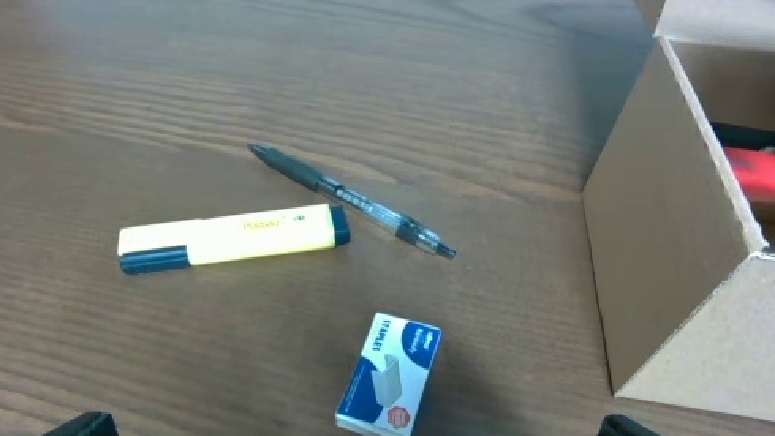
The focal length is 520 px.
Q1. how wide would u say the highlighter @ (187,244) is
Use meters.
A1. About 0.022 m

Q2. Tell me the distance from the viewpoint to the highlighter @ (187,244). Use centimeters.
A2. About 25.8 cm

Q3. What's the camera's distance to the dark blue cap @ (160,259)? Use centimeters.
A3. About 25.6 cm

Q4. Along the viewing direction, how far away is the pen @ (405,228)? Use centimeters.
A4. About 27.9 cm

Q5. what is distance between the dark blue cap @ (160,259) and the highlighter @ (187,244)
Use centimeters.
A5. About 1.5 cm

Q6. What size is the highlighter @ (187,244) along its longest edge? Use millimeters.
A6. About 116 mm

